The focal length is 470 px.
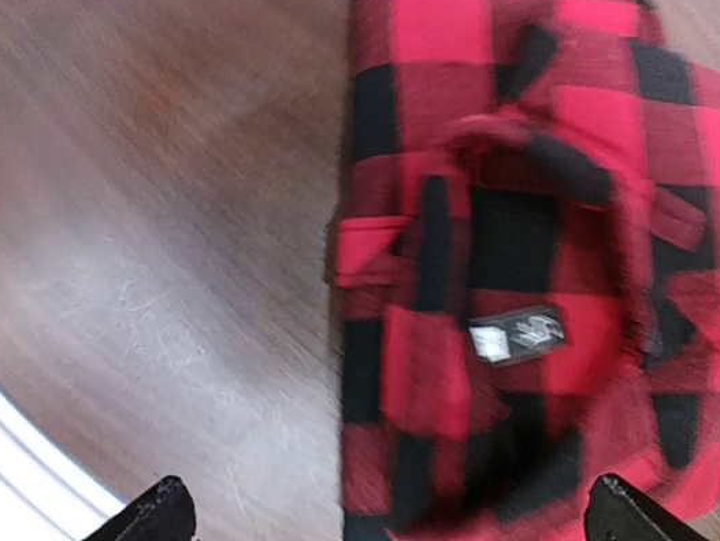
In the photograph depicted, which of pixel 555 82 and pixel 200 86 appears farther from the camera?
pixel 200 86

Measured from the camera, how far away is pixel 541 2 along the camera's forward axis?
16.9 centimetres

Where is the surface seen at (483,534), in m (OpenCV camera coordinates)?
(0.041, 0.090, 0.137)

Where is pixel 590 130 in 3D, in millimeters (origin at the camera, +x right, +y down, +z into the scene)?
(91, -55, 163)

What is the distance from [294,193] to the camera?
19.0cm

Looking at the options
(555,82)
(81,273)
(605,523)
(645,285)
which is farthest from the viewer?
(81,273)

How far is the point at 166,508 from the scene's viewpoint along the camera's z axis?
82 millimetres

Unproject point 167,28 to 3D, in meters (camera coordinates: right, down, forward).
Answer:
(-0.090, -0.110, 0.181)

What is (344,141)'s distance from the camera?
0.191 meters

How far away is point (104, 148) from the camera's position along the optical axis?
0.181m

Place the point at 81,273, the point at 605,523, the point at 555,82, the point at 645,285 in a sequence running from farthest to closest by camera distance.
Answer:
the point at 81,273 → the point at 555,82 → the point at 645,285 → the point at 605,523

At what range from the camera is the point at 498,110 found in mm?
165

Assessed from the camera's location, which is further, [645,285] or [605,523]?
[645,285]

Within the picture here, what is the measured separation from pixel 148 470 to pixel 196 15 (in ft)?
0.690

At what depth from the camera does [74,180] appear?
0.180 meters

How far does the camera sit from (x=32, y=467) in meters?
0.181

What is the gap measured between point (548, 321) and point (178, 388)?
0.154 metres

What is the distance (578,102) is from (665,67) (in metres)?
0.055

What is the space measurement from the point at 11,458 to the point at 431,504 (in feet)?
0.684

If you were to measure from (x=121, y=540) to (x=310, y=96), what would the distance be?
0.574 feet

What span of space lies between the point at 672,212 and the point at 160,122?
219 mm

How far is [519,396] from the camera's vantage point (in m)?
0.158

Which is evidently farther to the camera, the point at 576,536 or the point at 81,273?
the point at 81,273
